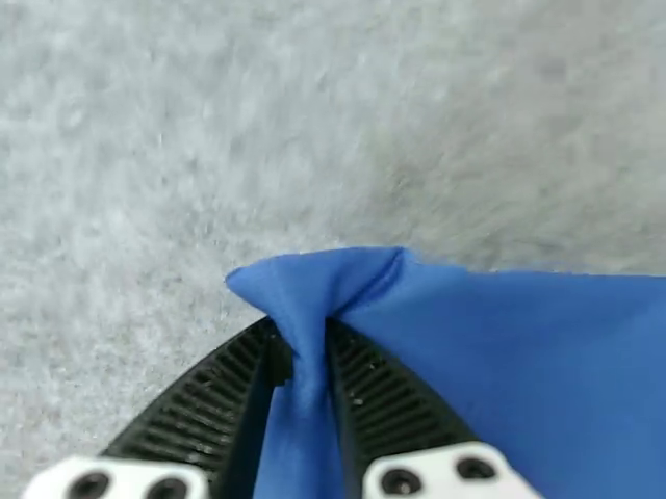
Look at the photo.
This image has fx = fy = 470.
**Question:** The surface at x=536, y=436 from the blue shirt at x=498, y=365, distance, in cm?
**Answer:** 2.6 cm

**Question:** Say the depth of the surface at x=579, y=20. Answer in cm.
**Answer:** 17.5 cm

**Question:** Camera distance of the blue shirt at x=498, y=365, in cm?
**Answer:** 16.3 cm

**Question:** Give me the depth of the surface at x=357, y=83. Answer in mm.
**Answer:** 176 mm

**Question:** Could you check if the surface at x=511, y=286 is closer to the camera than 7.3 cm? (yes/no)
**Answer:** no

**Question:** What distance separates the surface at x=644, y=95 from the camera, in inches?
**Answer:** 7.2 in

